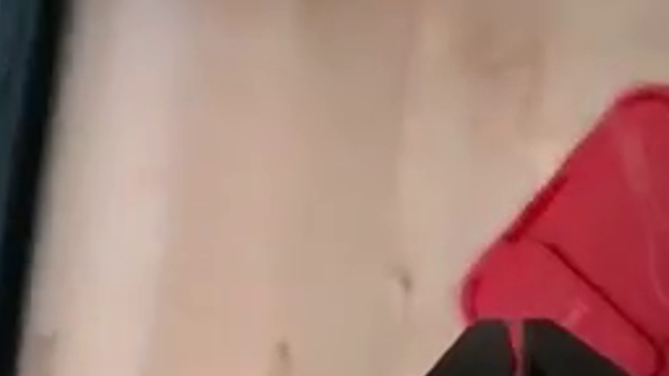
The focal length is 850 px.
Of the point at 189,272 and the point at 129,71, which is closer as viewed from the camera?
the point at 189,272

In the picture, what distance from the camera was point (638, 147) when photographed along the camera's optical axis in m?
0.160

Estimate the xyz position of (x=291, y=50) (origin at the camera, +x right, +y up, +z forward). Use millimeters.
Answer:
(-14, 49, 308)

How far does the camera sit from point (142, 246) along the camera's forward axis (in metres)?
0.329

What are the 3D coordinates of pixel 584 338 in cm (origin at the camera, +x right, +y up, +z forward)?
(4.9, -2.9, 16.0)

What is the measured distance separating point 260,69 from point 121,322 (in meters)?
0.109

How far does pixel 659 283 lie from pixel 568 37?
4.73 inches

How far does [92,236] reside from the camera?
342 millimetres

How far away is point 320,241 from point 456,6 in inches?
3.55

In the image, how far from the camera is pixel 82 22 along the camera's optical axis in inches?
14.29

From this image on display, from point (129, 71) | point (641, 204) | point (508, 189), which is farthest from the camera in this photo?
point (129, 71)

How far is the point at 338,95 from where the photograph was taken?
294 mm

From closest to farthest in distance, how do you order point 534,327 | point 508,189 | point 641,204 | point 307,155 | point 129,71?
point 534,327
point 641,204
point 508,189
point 307,155
point 129,71

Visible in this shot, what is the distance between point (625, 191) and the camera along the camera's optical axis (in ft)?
0.525

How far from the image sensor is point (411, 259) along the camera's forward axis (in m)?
0.270

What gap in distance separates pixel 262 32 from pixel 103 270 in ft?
0.362

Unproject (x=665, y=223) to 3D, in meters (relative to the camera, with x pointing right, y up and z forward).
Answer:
(0.063, -0.007, 0.155)

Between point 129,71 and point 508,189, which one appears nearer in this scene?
point 508,189

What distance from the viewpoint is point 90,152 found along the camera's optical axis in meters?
0.349

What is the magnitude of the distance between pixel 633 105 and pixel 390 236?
0.125 meters

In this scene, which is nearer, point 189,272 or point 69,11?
point 189,272

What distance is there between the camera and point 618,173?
16.1cm

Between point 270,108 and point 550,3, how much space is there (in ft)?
0.347
